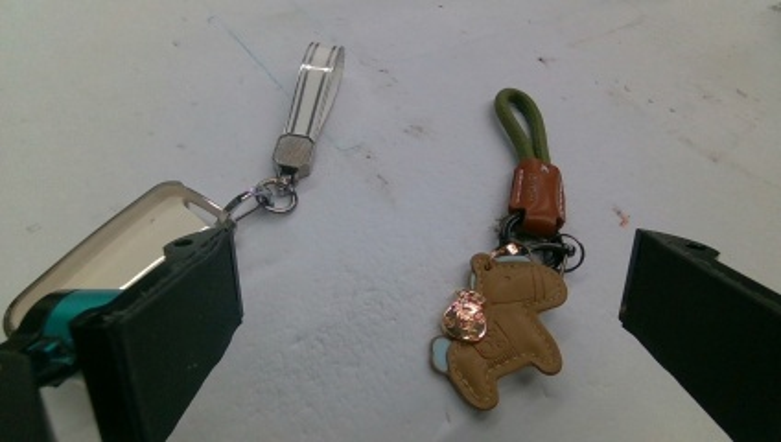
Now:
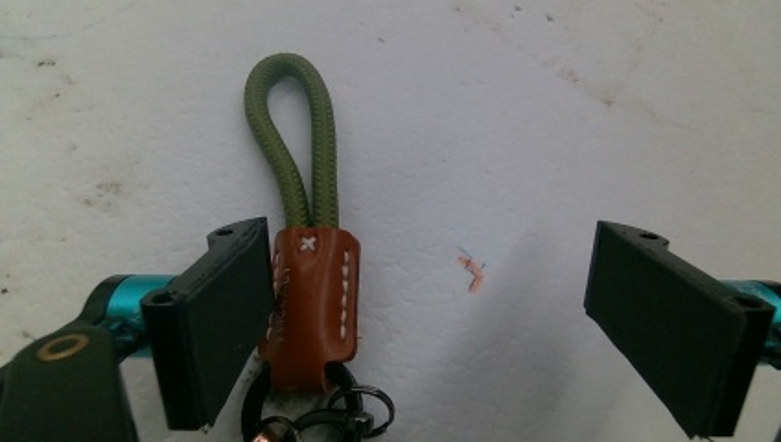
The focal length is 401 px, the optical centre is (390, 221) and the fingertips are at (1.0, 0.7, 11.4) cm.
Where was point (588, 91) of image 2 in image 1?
[699, 151]
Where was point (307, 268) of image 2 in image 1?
[543, 177]
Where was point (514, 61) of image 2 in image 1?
[648, 126]
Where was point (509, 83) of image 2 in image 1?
[645, 136]
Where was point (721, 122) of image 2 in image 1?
out of view
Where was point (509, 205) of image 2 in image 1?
[645, 192]
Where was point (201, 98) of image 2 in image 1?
[464, 101]
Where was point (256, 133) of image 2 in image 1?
[503, 119]
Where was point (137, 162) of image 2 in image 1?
[430, 121]
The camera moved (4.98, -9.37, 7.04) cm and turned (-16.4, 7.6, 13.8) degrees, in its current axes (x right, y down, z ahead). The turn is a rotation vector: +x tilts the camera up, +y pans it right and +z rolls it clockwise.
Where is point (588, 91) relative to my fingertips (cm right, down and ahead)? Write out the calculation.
In image 1: (699, 151)
Lens distortion: small
With the camera's turn undone = (699, 151) rotated by (16.4, -7.6, -13.8) degrees = (613, -35)
Parallax in y = -35 − 91 = -126 px
Pixels from centre = -35 − 221 = -256 px
Depth = (focal length × move down − pixels from centre × move ahead) ÷ parallax = (401 × (-9.37) − (-256) × 7.04) ÷ (-126) = (-3757.37 − (-1802.24)) ÷ (-126) = -1955.13 ÷ (-126) = 15.5 cm
Right of the camera = (x − centre x) × depth ÷ focal length = (588 − 390) × 15.5 ÷ 401 = 7.7 cm
Down from the camera = (y − centre y) × depth ÷ focal length = (91 − 221) × 15.5 ÷ 401 = -5.0 cm
From the fingertips = (right, down, depth) − fingertips = (7.7, -5.0, 15.5) − (1.0, 0.7, 11.4) = (6.7, -5.7, 4.1) cm
Between the fingers? no
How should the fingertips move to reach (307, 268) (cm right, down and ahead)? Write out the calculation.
In image 1: (543, 177)
Lens distortion: small
With the camera's turn undone = (543, 177) rotated by (16.4, -7.6, -13.8) degrees = (466, 27)
Parallax in y = 27 − 268 = -241 px
Pixels from centre = 27 − 221 = -194 px
Depth = (focal length × move down − pixels from centre × move ahead) ÷ parallax = (401 × (-9.37) − (-194) × 7.04) ÷ (-241) = (-3757.37 − (-1365.76)) ÷ (-241) = -2391.61 ÷ (-241) = 9.9 cm
Right of the camera = (x − centre x) × depth ÷ focal length = (307 − 390) × 9.9 ÷ 401 = -2.0 cm
Down from the camera = (y − centre y) × depth ÷ focal length = (268 − 221) × 9.9 ÷ 401 = 1.2 cm
From the fingertips = (right, down, depth) − fingertips = (-2.0, 1.2, 9.9) − (1.0, 0.7, 11.4) = (-3.0, 0.5, -1.5) cm
Between the fingers? maybe
